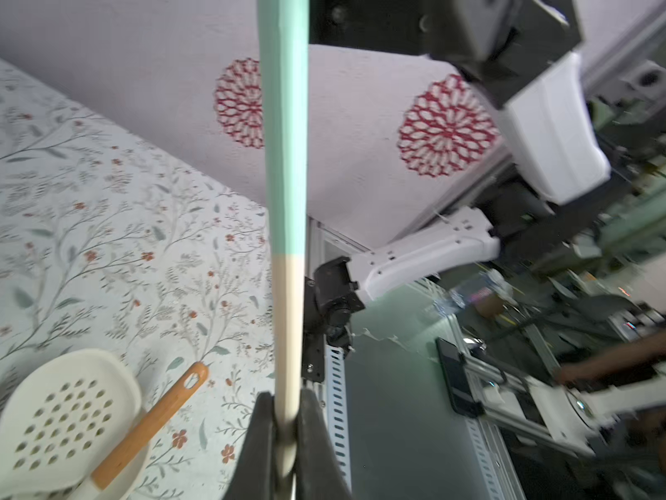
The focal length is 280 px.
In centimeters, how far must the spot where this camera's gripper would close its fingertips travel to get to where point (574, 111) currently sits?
30.2

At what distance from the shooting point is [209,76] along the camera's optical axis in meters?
0.532

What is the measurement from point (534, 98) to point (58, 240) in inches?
21.75

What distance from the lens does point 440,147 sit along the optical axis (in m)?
0.663

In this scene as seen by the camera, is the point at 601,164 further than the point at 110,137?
No

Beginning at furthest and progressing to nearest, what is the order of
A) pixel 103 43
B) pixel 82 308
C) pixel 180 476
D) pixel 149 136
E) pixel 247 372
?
pixel 149 136 > pixel 103 43 > pixel 247 372 > pixel 82 308 > pixel 180 476

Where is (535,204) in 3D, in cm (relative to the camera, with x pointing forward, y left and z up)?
(38.1, -24.2, 5.2)

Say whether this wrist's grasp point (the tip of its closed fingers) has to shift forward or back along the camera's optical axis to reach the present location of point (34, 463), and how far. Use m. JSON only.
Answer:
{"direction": "forward", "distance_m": 0.124}

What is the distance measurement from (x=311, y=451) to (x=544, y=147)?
312 mm

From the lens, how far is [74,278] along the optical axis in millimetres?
326

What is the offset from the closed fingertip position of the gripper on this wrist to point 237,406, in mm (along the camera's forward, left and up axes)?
(276, 118, -152)

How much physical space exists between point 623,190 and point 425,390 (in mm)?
471

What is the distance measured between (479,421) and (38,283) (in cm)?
86.8

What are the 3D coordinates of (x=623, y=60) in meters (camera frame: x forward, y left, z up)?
(0.539, -0.474, 0.294)

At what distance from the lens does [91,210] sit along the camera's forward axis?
0.389 meters

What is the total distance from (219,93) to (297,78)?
0.627 metres

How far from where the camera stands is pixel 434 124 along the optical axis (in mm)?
626

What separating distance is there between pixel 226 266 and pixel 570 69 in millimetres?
478

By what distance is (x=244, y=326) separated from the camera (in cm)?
44.8

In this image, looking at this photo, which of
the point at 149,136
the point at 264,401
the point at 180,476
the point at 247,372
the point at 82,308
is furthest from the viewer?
the point at 149,136

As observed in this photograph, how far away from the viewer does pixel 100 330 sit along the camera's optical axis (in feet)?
1.031

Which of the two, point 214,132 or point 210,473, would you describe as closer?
point 210,473

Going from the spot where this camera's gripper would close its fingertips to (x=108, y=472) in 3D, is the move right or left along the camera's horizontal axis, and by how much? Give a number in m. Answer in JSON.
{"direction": "left", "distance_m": 0.192}

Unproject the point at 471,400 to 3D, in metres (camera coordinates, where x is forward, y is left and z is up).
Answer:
(0.716, -0.319, -0.332)

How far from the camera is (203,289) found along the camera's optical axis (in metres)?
0.437

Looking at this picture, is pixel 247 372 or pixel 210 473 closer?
pixel 210 473

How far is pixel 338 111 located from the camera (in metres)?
0.596
